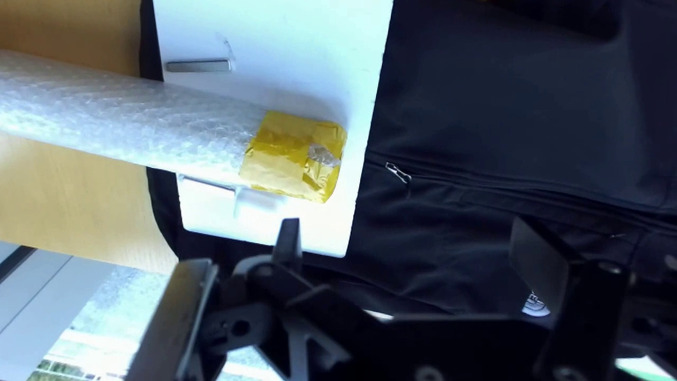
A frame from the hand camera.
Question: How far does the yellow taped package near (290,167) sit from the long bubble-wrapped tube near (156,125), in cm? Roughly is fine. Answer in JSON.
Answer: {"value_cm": 11}

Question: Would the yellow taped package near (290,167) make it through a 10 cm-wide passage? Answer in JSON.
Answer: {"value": true}

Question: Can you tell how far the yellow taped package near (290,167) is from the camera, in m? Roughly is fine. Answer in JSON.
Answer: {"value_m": 0.31}

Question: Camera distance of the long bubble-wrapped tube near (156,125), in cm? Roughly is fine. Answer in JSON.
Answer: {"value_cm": 31}

